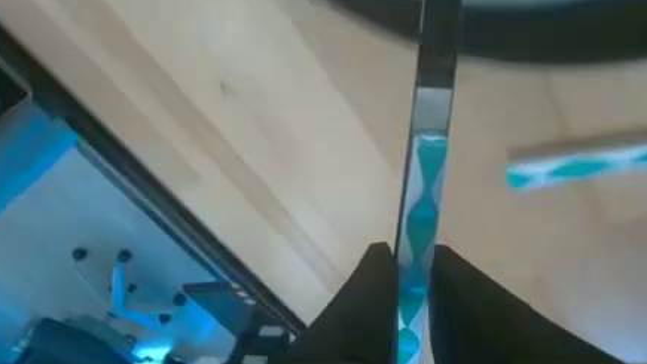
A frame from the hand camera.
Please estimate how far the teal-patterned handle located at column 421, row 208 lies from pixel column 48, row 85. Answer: About 31 centimeters apart.
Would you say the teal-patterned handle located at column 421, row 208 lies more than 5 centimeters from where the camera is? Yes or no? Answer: yes
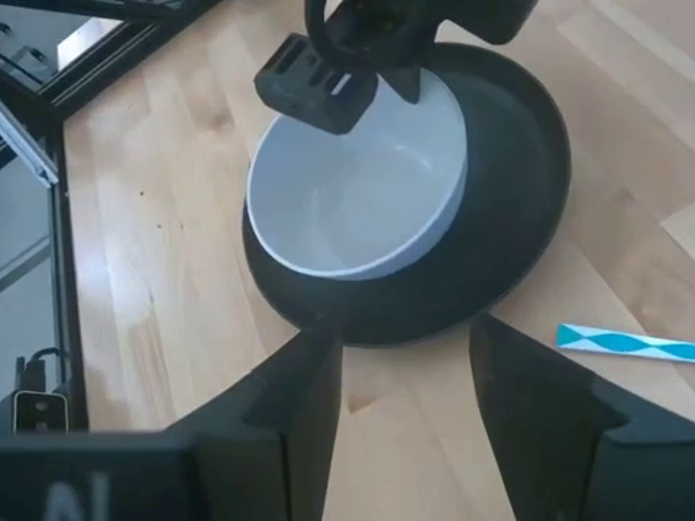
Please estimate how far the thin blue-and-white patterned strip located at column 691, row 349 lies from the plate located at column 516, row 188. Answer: About 14 centimeters apart.
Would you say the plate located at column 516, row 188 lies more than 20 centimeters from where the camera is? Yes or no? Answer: yes
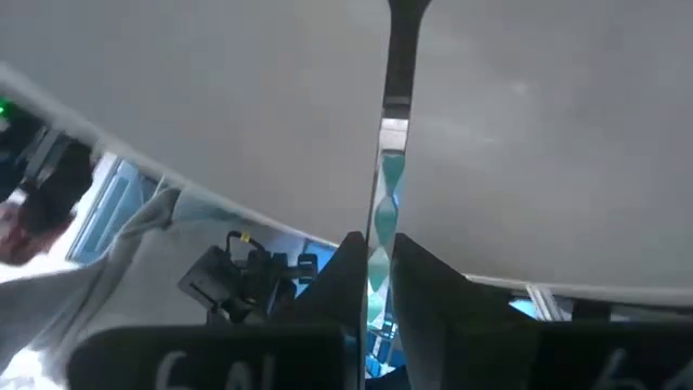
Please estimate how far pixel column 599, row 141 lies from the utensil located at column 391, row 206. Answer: About 13 centimeters apart.
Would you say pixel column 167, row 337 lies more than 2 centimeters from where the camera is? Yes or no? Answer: yes
